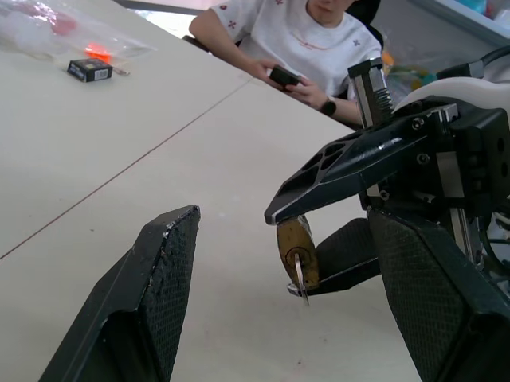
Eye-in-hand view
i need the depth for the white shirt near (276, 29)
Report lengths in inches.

38.6 inches

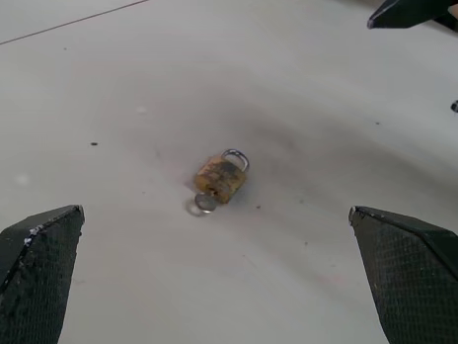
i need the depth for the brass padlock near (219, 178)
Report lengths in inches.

9.0 inches

